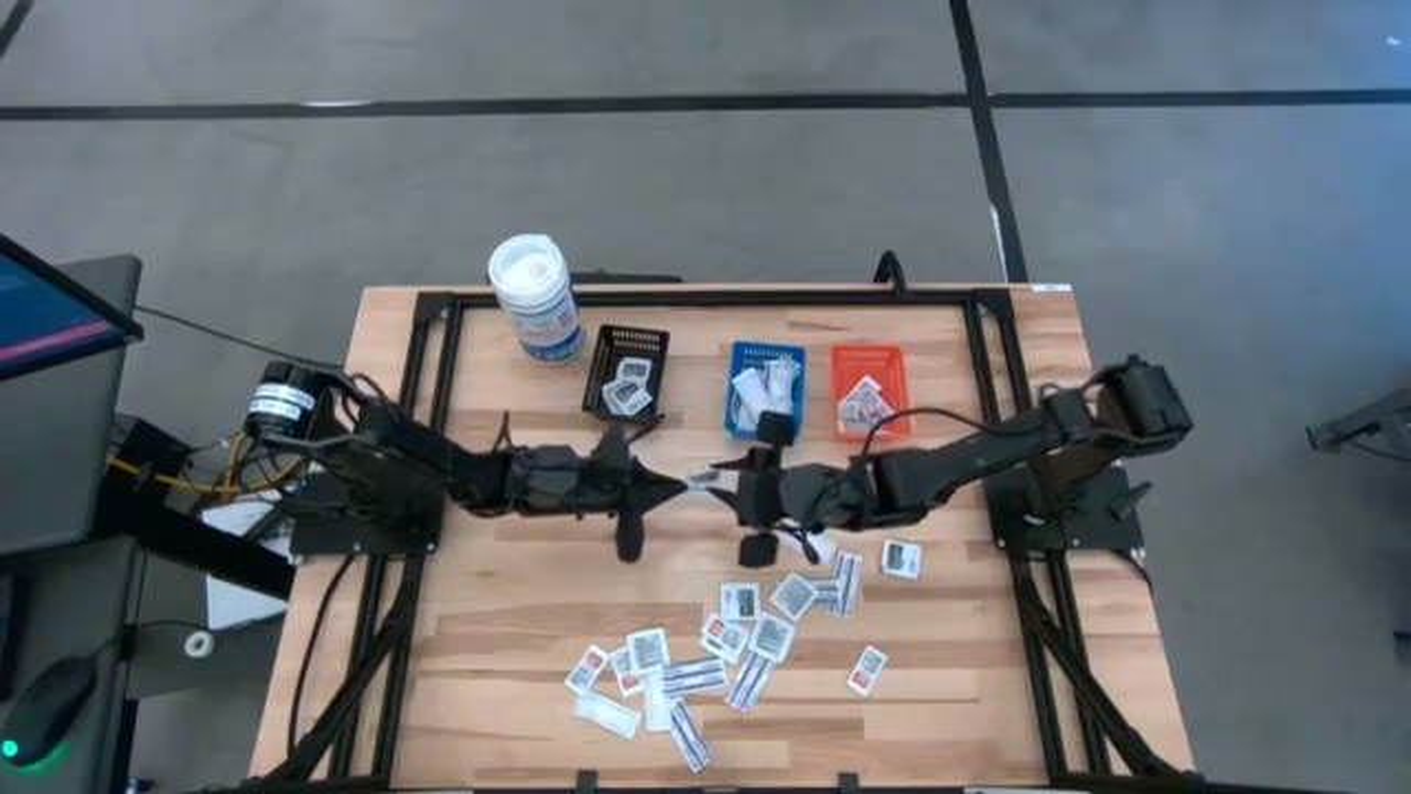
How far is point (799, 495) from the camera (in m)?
0.734
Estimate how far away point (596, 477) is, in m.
0.815
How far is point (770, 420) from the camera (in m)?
0.839
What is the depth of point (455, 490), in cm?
81.7
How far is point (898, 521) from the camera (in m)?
0.755
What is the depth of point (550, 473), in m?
0.774
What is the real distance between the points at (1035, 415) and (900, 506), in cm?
16.5
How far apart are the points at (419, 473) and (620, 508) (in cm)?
23.2
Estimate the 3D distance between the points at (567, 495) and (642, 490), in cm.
9.0
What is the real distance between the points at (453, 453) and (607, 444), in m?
0.177
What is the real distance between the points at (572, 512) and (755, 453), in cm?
23.4
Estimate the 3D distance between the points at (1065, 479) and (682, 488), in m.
0.467
